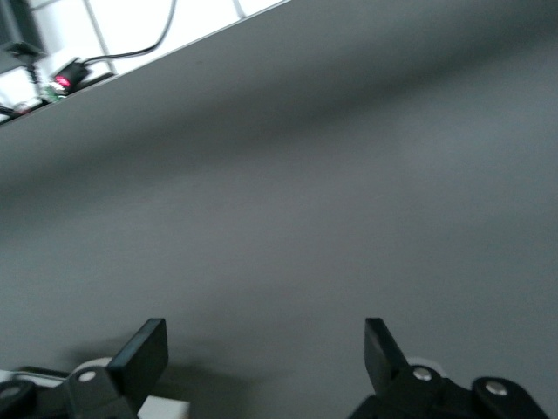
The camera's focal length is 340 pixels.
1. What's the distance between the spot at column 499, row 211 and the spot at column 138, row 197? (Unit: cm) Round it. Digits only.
57
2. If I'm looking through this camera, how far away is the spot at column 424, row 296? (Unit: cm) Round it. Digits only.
53
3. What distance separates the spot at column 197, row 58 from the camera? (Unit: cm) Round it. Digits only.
53
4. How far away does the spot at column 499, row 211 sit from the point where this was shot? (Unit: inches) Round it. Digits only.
20
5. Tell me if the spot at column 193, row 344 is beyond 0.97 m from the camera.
No
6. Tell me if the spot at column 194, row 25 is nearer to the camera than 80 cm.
Yes
